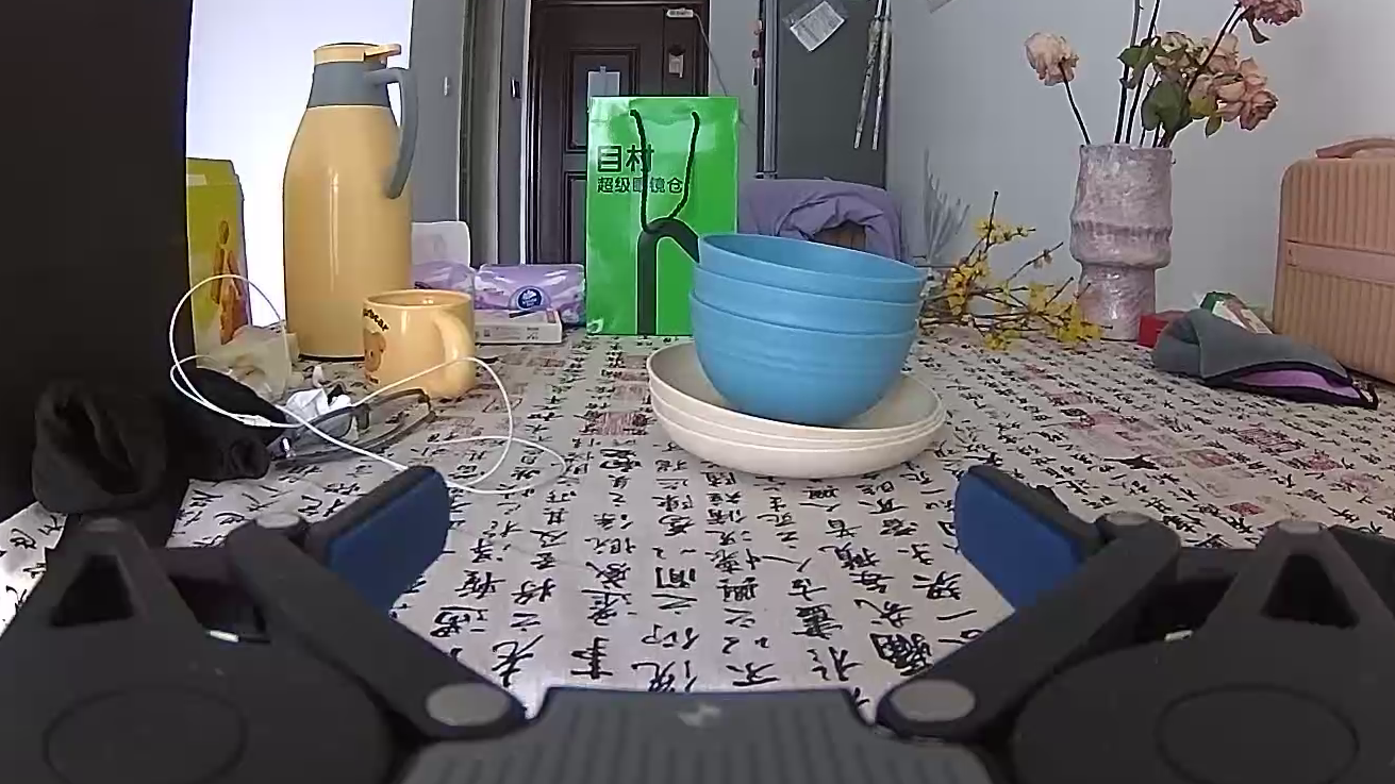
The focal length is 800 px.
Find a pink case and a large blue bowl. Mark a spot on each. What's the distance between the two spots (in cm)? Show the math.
Pink case: at (1365, 276), depth ≈ 61.2 cm
Large blue bowl: at (757, 300), depth ≈ 44.1 cm
Difference across the image ≈ 65.5 cm
Depth difference = 61.2 - 44.1 = 17.1 cm
Distance = sqrt(difference across the image^2 + depth difference^2) = sqrt(65.5^2 + 17.1^2) = 67.7 cm
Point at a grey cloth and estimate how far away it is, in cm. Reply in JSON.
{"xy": [798, 209], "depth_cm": 155.5}
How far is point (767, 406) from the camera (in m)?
0.461
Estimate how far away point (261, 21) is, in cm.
276.9
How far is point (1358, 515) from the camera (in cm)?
33.0
